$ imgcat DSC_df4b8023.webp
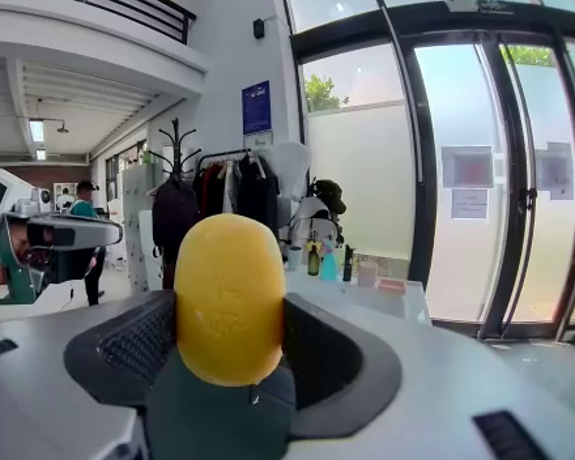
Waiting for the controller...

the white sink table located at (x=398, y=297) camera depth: 0.83 m
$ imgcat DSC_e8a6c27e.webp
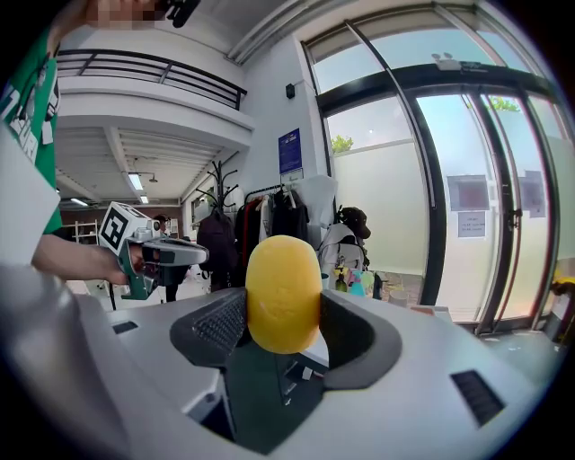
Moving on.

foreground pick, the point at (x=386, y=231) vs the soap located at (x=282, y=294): The soap located at (x=282, y=294)
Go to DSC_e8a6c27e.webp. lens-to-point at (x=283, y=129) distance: 1.39 m
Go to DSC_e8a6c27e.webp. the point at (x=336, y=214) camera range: 0.99 m
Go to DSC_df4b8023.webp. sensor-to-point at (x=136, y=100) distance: 1.92 m
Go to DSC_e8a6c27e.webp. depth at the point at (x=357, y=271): 0.55 m
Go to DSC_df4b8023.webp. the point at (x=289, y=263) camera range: 1.09 m
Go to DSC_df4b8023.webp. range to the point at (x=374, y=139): 1.55 m
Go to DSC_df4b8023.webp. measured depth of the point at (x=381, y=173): 1.59 m
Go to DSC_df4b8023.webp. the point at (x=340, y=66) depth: 1.49 m
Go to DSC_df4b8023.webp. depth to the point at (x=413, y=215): 1.49 m
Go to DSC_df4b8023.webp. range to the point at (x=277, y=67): 1.36 m
